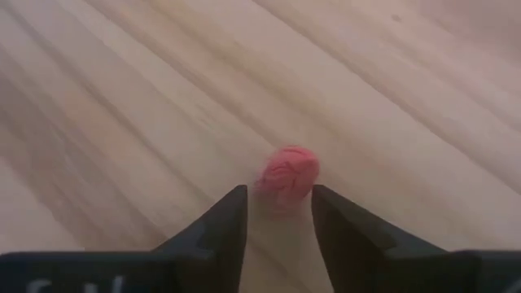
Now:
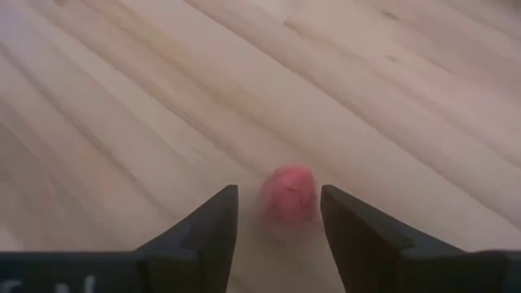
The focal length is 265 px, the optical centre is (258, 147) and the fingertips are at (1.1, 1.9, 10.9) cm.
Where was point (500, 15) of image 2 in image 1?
out of view
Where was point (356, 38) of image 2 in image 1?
out of view
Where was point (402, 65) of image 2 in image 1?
[406, 26]
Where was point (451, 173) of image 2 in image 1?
[451, 137]
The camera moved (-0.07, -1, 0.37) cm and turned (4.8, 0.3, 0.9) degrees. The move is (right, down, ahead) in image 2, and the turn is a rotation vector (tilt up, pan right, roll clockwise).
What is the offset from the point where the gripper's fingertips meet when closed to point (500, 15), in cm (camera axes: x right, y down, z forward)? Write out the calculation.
In image 1: out of view, so can't triangulate
Estimated depth ~ 15.2 cm
Right of the camera = (x - centre x) * depth / focal length = (500 - 258) * 15.2 / 265 = 13.9 cm
Down from the camera = (y - centre y) * depth / focal length = (15 - 147) * 15.2 / 265 = -7.6 cm
From the fingertips = (right, down, depth) - fingertips = (13.9, -7.6, 15.2) - (1.1, 1.9, 10.9) = (12.8, -9.5, 4.3) cm
Is that point where the fingertips would close? no
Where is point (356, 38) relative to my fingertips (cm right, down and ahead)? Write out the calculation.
In image 1: out of view, so can't triangulate
Estimated depth ~ 14.8 cm
Right of the camera = (x - centre x) * depth / focal length = (356 - 258) * 14.8 / 265 = 5.5 cm
Down from the camera = (y - centre y) * depth / focal length = (38 - 147) * 14.8 / 265 = -6.1 cm
From the fingertips = (right, down, depth) - fingertips = (5.5, -6.1, 14.8) - (1.1, 1.9, 10.9) = (4.4, -8.0, 3.9) cm
Is that point where the fingertips would close? no
